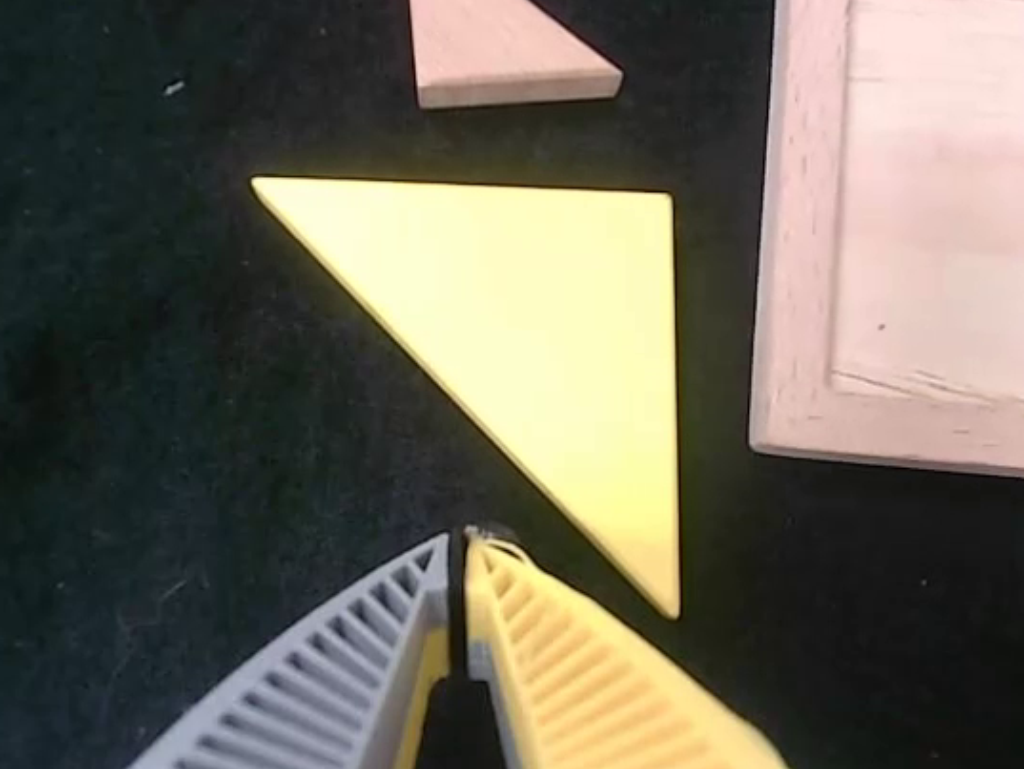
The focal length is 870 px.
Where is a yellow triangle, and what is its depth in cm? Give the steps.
Location: (542, 327)
Opposite edges: (458, 403), (669, 197)
Span in pixels = √((669 - 458)² + (403 - 197)²) = 295 px
True span ≈ 4.9 cm
Distance from the camera = focal length · true span / span in pixels = 870 · 4.9 / 295 = 14.5 cm
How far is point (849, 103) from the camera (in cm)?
14.7
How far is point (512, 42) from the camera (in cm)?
14.9
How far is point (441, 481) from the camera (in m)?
0.138
